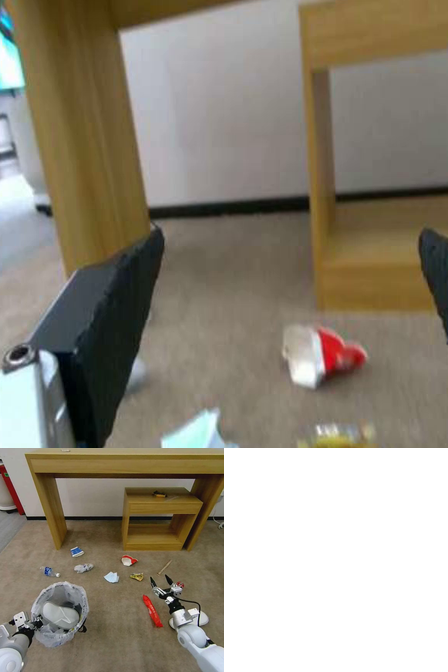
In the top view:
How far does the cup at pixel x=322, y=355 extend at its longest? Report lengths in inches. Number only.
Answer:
5.5
